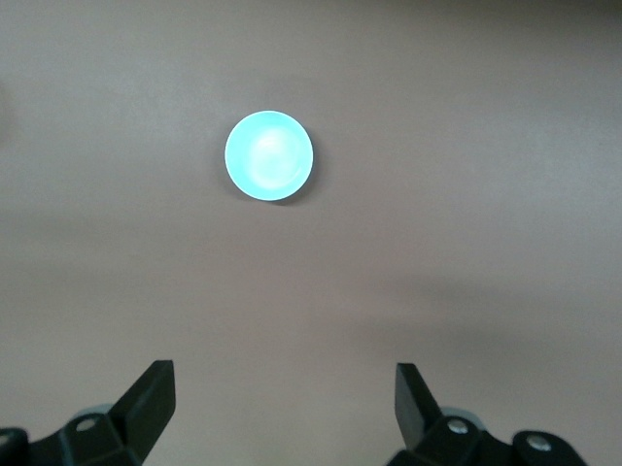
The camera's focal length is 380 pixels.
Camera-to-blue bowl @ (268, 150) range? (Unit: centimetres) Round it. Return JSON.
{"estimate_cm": 55}
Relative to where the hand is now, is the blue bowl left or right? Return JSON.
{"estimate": "left"}
